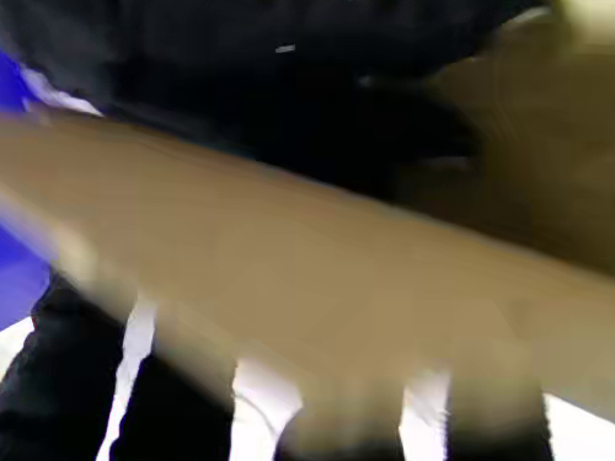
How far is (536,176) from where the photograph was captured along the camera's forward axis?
179mm

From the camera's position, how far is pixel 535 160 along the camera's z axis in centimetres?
17.8

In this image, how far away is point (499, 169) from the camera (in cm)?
18.5

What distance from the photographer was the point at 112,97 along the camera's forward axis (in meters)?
0.166

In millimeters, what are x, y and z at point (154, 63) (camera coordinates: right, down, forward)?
(-36, -40, 156)

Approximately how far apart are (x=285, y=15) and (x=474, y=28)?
1.57 inches

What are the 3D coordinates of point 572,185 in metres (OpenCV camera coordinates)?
(0.058, -0.011, 0.175)

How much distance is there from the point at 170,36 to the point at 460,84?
0.249 ft

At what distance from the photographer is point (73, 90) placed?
178 millimetres

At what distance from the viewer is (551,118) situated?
172mm

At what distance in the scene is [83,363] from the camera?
119 mm

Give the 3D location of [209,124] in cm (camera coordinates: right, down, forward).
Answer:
(-2.4, -2.6, 16.4)

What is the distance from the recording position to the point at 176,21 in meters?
0.145

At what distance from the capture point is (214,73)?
156mm

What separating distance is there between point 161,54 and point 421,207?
9.0 centimetres
